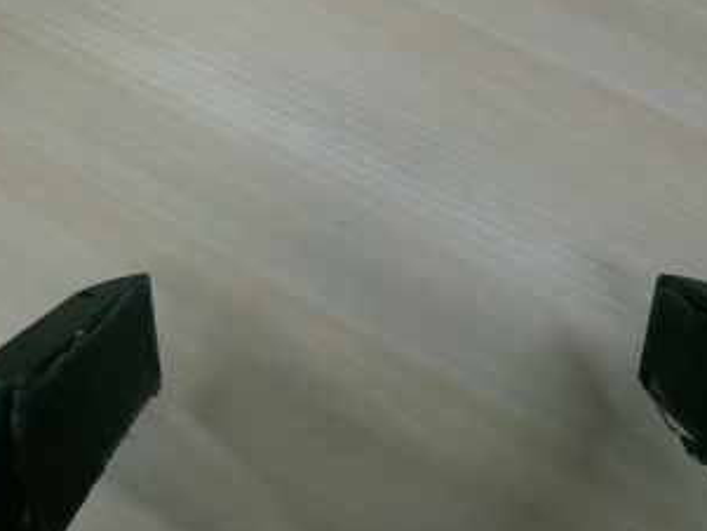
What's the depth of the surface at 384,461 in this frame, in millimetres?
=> 107
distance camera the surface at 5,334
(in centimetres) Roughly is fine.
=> 12
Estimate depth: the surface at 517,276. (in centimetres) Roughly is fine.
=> 12
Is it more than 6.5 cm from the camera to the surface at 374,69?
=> yes
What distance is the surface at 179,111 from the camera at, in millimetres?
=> 129
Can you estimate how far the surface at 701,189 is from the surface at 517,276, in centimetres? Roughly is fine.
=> 5
